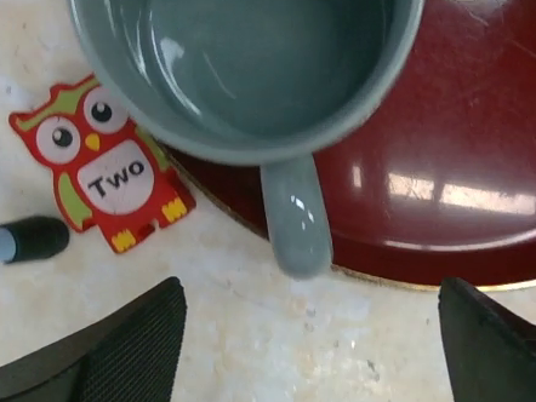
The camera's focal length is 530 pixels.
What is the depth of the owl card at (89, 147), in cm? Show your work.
Physical size ≈ 6.8 cm
Edges: (51, 88), (146, 236)
Size in the image = √((146 - 51)² + (236 - 88)²) = 176 px
Depth = focal length · physical size / size in the image = 530 · 6.8 / 176 = 20.5 cm
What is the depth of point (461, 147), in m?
0.223
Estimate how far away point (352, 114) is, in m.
0.134
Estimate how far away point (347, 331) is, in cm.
24.2
